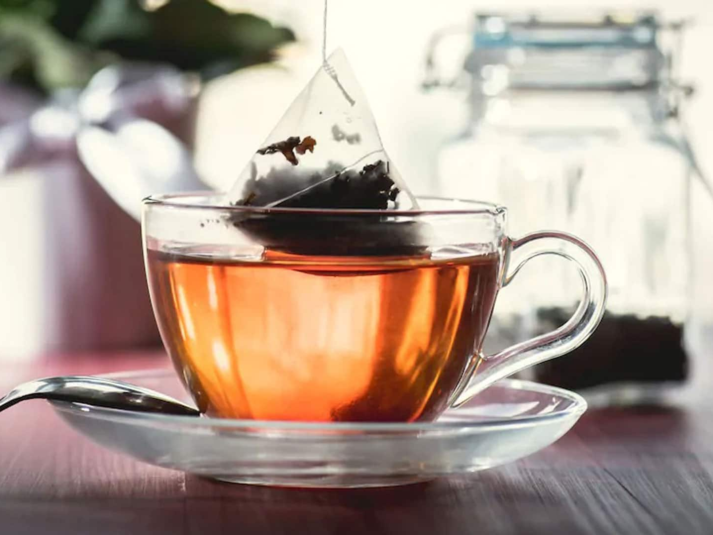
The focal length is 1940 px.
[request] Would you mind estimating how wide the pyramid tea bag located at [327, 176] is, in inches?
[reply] About 2.0in across.
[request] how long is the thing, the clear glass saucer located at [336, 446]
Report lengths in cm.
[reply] That's around 13.0cm.
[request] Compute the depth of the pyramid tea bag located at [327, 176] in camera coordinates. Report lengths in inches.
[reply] Roughly 21.1in.
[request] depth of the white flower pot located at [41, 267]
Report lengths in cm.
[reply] Depth: 75.8cm.
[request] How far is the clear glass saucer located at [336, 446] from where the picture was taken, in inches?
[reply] Somewhere near 19.3in.
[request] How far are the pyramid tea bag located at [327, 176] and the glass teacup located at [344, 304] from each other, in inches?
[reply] Close to 1.5in.
